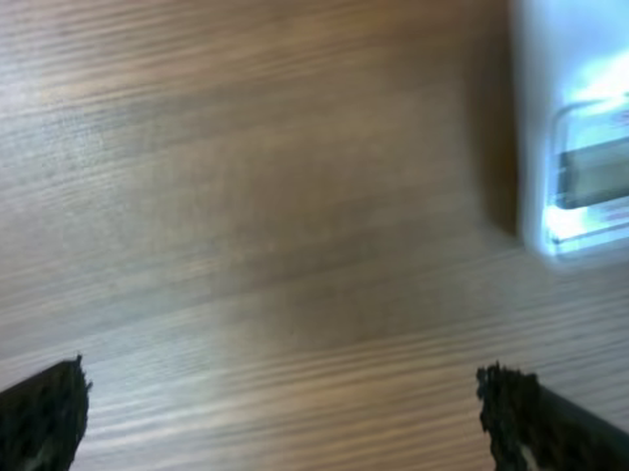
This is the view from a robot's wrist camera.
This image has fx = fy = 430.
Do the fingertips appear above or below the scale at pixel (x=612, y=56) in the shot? below
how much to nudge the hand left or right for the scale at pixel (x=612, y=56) 10.7 cm to the right
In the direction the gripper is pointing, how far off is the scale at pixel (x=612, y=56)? approximately 8.3 cm
